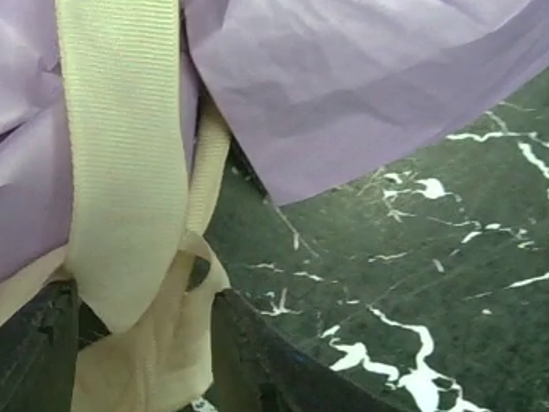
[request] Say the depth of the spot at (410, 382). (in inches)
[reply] That's 8.8 inches.
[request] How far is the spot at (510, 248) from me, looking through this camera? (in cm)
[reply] Depth: 22.1 centimetres.
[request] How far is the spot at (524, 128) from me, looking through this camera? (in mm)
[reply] Its depth is about 215 millimetres.
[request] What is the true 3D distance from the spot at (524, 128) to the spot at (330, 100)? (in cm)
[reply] Roughly 7.9 centimetres in a straight line.
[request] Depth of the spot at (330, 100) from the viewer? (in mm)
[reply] I'd estimate 163 millimetres.
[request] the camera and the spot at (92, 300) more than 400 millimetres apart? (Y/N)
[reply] N
